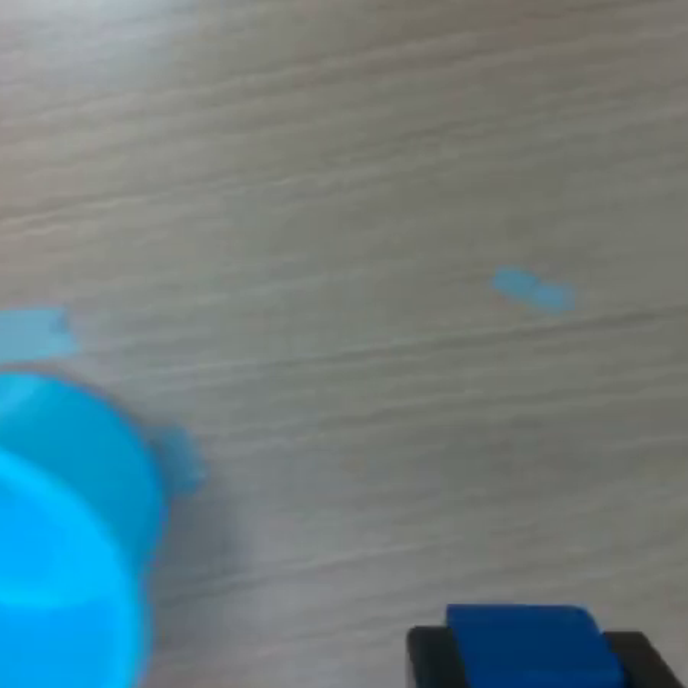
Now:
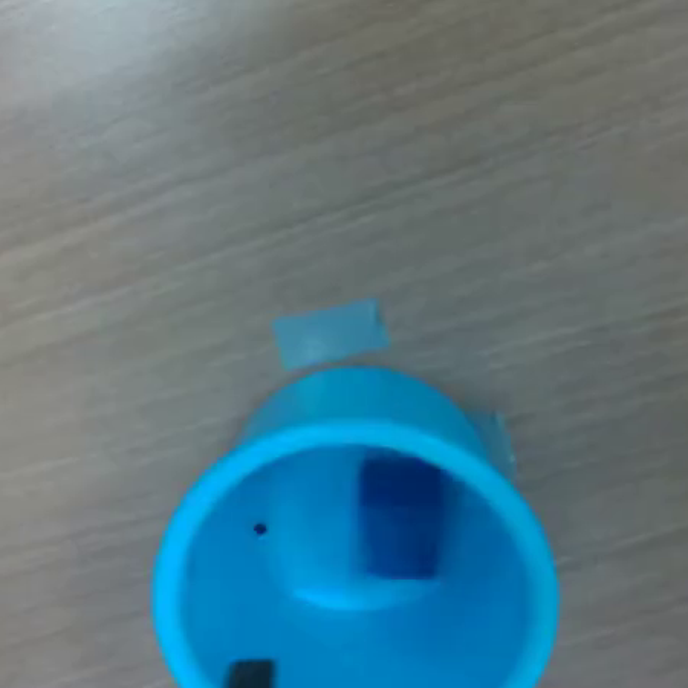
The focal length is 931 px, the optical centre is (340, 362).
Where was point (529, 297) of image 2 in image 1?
[208, 326]
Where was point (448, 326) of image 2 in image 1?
[129, 344]
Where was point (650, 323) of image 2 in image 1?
[322, 365]
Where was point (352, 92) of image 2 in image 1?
[35, 103]
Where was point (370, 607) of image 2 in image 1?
[37, 602]
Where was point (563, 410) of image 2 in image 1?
[238, 437]
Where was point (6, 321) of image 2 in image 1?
out of view
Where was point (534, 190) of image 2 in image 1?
[214, 225]
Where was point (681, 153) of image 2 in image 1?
[355, 209]
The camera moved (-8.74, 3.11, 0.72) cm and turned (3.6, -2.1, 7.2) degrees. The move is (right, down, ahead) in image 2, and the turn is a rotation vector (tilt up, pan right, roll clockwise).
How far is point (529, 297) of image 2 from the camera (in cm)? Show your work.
In image 1: (208, 326)
Lens distortion: small
With the camera's turn undone = (208, 326) rotated by (-3.6, 2.1, -7.2) degrees = (243, 399)
Disparity in x = 243 - 529 = -286 px
Pixels from centre = 243 - 340 = -97 px
Depth = (focal length × move right - pixels from centre × move ahead) / disparity = (931 × (-8.74) - (-97) × 0.72) / (-286) = (-8136.94 - (-69.84)) / (-286) = -8067.1 / (-286) = 28.2 cm
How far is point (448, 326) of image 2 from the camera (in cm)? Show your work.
In image 1: (129, 344)
Lens distortion: small
With the camera's turn undone = (129, 344) rotated by (-3.6, 2.1, -7.2) degrees = (167, 427)
Disparity in x = 167 - 448 = -281 px
Pixels from centre = 167 - 340 = -173 px
Depth = (focal length × move right - pixels from centre × move ahead) / disparity = (931 × (-8.74) - (-173) × 0.72) / (-281) = (-8136.94 - (-124.56)) / (-281) = -8012.38 / (-281) = 28.5 cm
